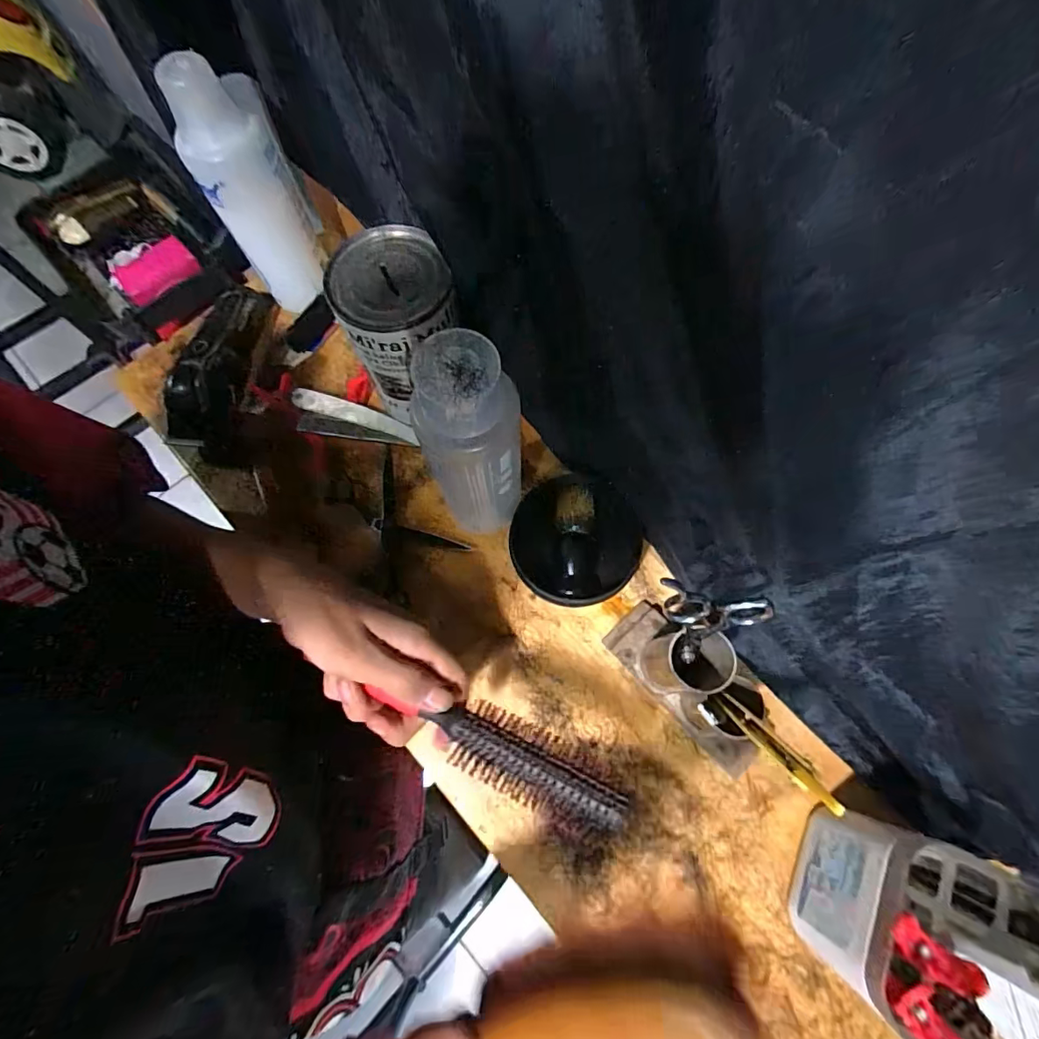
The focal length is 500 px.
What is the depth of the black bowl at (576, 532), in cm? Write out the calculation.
Edge pixels: (508, 540), (644, 540)
Real size ≈ 10.8 cm
Size in pixels = 644 − 508 = 136 px
Distance from the camera = focal length × real size / size in pixels = 500 × 10.8 / 136 = 39.7 cm
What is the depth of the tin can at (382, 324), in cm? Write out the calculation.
Edge pixels: (325, 271), (409, 422)
Real size ≈ 13.3 cm
Size in pixels = √((409 − 325)² + (422 − 271)²) = 173 px
Distance from the camera = focal length × real size / size in pixels = 500 × 13.3 / 173 = 38.4 cm
